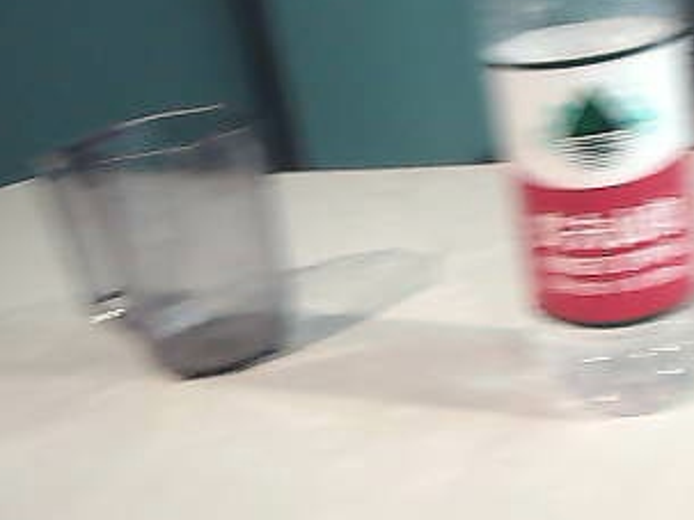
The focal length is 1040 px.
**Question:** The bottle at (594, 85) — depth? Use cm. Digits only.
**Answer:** 31.4

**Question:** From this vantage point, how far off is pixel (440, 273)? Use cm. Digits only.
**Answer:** 52.0

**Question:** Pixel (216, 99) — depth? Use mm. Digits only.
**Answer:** 2148

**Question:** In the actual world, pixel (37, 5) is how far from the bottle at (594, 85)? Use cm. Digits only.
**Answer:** 168.5

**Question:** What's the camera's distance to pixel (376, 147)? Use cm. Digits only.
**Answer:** 254.4

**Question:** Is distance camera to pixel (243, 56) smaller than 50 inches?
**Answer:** No.

